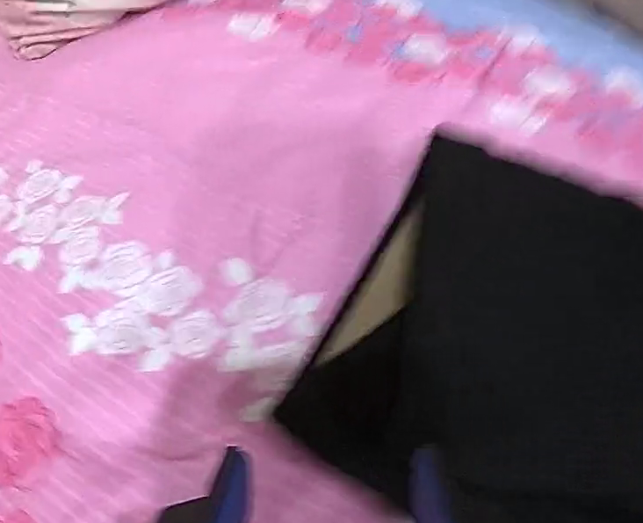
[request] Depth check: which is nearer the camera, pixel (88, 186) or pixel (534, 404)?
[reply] Pixel (534, 404).
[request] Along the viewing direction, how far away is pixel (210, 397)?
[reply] 0.185m.
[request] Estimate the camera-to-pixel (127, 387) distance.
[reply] 0.186m.
